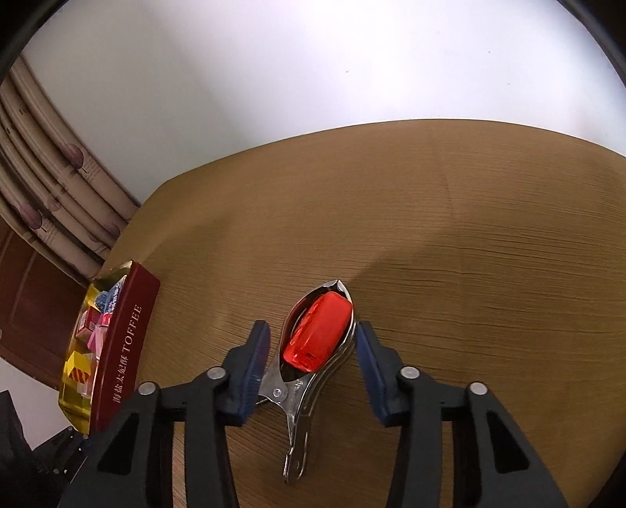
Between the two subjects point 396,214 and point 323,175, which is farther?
point 323,175

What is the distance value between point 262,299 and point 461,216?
169mm

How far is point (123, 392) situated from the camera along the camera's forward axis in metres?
0.173

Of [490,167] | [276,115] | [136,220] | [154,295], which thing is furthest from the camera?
[136,220]

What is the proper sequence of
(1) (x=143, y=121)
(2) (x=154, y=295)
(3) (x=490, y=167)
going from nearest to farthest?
(3) (x=490, y=167) → (2) (x=154, y=295) → (1) (x=143, y=121)

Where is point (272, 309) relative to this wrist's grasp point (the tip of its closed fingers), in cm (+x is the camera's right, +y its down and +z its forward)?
(-2.9, -0.1, 4.5)

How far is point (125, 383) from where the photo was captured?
0.586 feet

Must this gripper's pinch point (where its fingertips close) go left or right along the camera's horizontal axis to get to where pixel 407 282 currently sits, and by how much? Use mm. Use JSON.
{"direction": "right", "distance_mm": 61}

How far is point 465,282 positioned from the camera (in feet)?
0.422

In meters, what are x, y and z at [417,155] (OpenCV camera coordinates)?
(0.110, -0.110, 0.214)

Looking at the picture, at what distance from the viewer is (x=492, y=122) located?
20.1 centimetres

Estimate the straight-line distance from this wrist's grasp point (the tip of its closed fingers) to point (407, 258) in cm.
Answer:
8.1

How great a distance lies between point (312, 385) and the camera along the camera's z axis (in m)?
0.113

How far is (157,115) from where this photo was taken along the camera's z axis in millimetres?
376

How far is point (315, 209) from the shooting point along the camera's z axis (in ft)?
0.728

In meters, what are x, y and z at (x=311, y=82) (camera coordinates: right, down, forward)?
(0.001, -0.244, 0.259)

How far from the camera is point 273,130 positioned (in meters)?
0.351

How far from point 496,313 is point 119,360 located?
335mm

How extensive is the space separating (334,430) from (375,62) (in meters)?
0.353

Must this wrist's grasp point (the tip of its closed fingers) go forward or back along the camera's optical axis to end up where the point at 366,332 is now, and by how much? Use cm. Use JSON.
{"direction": "back", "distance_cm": 2.9}

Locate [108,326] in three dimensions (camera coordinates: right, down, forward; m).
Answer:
(-0.221, 0.071, 0.186)

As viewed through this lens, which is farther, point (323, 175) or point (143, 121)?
point (143, 121)

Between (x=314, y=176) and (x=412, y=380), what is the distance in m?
0.235

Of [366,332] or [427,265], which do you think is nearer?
[366,332]

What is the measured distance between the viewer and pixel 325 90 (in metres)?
0.263

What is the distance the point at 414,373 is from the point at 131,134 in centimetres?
75.1
